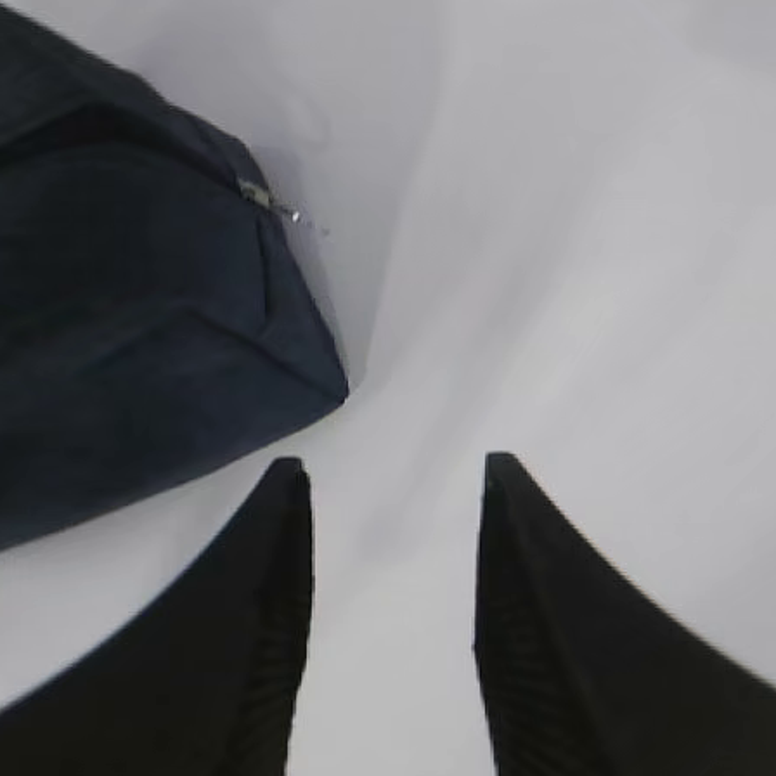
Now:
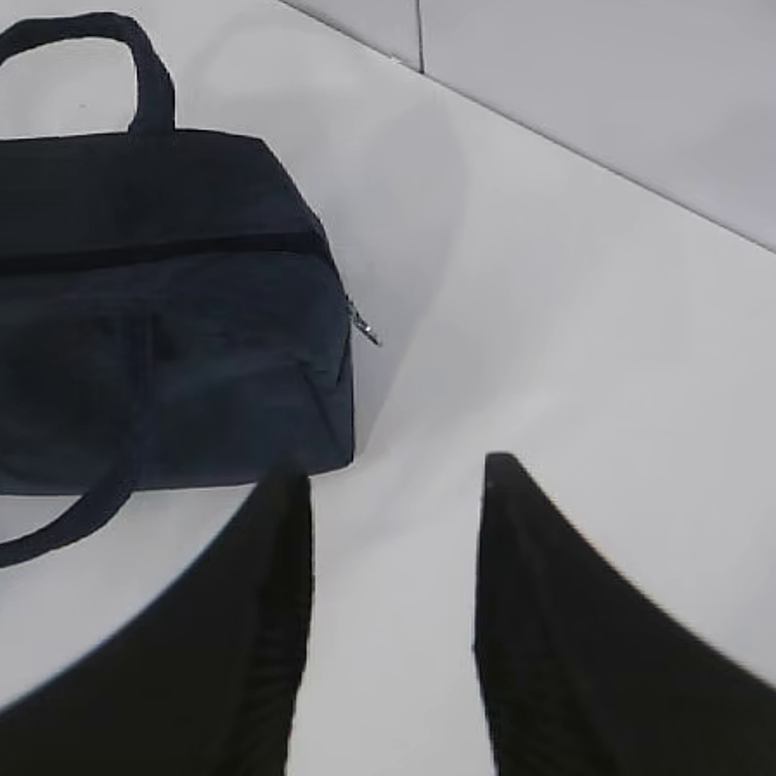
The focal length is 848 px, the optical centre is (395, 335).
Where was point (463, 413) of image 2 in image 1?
[477, 326]
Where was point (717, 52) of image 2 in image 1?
out of view
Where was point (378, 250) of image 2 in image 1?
[329, 101]
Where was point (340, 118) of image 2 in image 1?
out of view
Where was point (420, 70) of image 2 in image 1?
out of view
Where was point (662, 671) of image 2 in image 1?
on the gripper
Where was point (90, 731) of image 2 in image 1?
on the gripper
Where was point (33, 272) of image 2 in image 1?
out of view
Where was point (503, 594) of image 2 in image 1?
on the gripper
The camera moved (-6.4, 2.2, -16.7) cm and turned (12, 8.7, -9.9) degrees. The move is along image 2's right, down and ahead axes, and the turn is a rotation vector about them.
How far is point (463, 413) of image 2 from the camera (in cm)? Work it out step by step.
Same point in image 1: (477, 326)
Lens distortion: small
Corrected for the turn = (477, 326) rotated by (-12, -8.7, 9.9) degrees = (333, 508)
Disparity in x = 333 - 463 = -130 px
Pixels from centre = 333 - 395 = -62 px
Depth = (focal length · move right - pixels from centre · move ahead) / disparity = (848 · (-6.4) - (-62) · (-16.7)) / (-130) = (-5427.2 - 1035.4) / (-130) = -6462.6 / (-130) = 49.7 cm
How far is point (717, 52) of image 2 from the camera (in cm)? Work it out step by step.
Same point in image 1: out of view, so can't triangulate
Depth ≈ 42.3 cm
